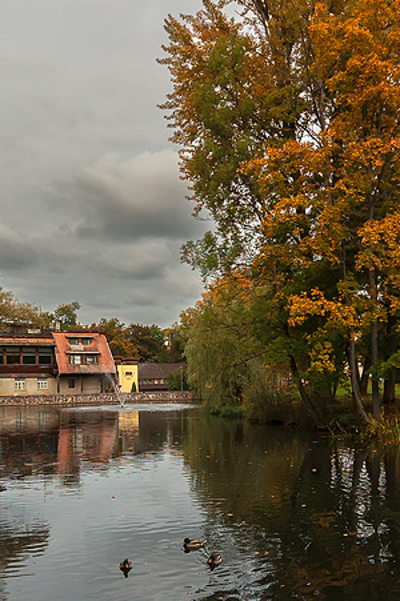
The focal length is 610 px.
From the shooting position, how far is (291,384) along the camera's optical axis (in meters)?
37.4

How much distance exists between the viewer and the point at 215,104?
27.0m

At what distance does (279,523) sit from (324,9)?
19441 millimetres

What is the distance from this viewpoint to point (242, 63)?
1071 inches

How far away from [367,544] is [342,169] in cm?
1704

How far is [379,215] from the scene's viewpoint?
26666mm

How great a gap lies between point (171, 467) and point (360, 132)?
15.2m

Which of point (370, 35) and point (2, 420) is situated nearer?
point (370, 35)

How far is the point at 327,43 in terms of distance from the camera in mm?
23677

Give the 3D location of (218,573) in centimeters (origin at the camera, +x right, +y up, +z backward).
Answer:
(28, -438, -942)

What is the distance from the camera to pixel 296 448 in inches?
983

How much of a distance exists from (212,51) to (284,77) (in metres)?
3.28

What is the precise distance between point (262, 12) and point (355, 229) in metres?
10.8

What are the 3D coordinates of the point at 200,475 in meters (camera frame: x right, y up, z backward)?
(0.02, -5.66, -19.45)

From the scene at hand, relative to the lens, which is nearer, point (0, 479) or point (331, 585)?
point (331, 585)

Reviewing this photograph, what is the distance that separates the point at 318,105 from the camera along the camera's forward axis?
89.4ft

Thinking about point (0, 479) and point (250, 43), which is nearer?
point (0, 479)

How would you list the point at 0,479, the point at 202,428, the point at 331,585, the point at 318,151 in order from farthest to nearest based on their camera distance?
the point at 202,428, the point at 318,151, the point at 0,479, the point at 331,585

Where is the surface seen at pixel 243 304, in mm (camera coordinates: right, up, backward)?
(2266, -271, -31569)

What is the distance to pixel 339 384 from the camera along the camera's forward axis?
96.9 ft

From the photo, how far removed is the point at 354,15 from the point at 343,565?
2081cm

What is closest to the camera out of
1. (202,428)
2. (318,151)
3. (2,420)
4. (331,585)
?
(331,585)

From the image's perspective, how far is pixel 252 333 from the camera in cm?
3055
